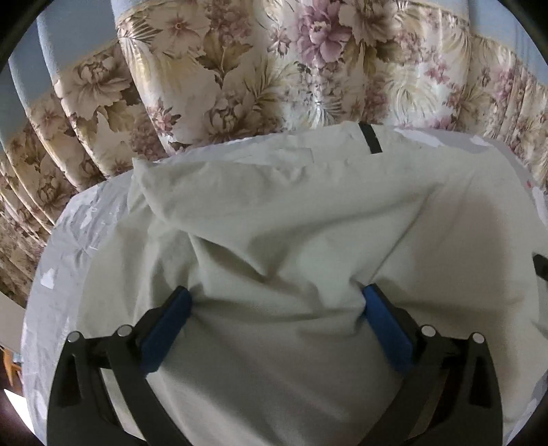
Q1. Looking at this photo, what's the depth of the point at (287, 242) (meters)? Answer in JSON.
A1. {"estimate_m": 0.118}

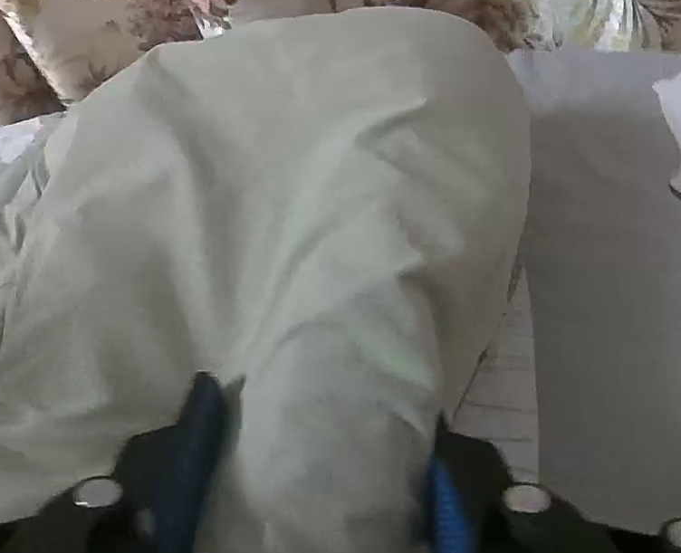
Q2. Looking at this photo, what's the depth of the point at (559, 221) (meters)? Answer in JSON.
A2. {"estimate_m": 0.190}

